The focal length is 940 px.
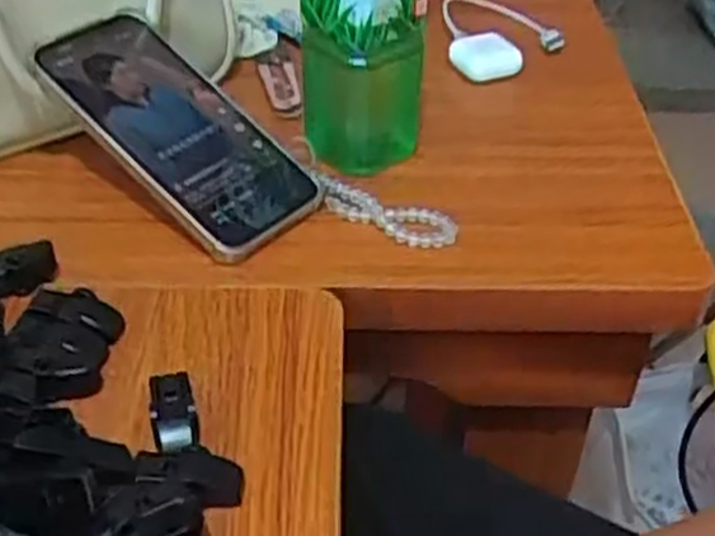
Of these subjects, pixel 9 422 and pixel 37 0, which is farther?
pixel 37 0

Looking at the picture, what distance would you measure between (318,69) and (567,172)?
163mm

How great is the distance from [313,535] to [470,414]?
24.2 cm

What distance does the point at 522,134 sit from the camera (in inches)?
23.88

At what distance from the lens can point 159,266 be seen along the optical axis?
50.1cm

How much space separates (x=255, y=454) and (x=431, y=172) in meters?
0.240

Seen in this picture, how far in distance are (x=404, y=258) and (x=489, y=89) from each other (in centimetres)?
19.1

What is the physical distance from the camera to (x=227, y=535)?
1.216ft

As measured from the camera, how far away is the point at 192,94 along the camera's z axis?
1.797ft

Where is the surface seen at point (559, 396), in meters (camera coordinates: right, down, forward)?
(0.124, 0.080, 0.573)

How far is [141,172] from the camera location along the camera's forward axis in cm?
49.9

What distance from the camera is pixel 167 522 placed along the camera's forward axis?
34.7cm

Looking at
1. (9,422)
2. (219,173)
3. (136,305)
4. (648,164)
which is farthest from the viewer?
(648,164)

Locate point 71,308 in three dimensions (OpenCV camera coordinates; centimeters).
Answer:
(-13.4, 1.9, 44.5)

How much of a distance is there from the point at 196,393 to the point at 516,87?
33.8 cm

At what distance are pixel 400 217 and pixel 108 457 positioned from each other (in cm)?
22.5

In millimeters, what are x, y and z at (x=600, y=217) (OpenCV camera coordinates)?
(139, -28, 539)

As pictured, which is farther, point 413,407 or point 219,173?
point 413,407

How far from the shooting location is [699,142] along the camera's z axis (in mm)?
1616

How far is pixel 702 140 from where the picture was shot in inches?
63.83

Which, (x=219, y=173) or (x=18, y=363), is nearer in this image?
(x=18, y=363)

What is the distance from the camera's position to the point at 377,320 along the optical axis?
1.658 feet

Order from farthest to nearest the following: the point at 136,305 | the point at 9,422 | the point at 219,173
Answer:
the point at 219,173 > the point at 136,305 > the point at 9,422
